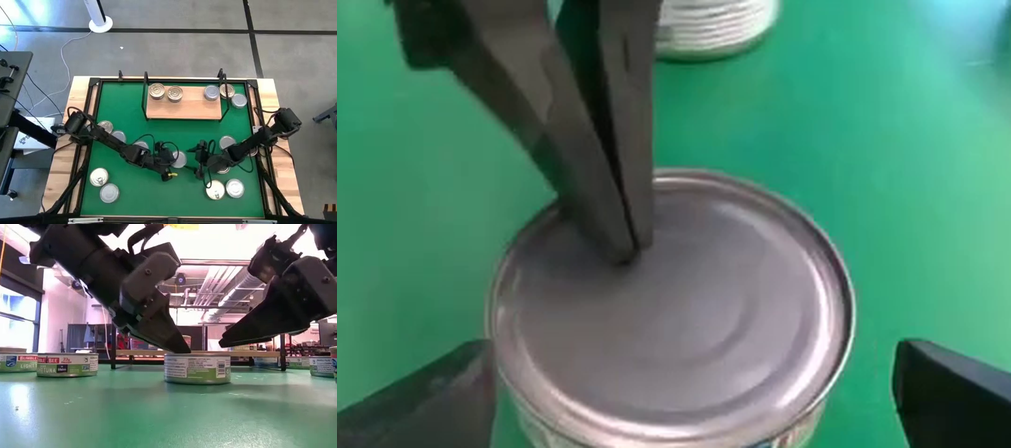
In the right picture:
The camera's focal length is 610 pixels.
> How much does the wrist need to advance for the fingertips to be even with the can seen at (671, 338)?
About 27mm.
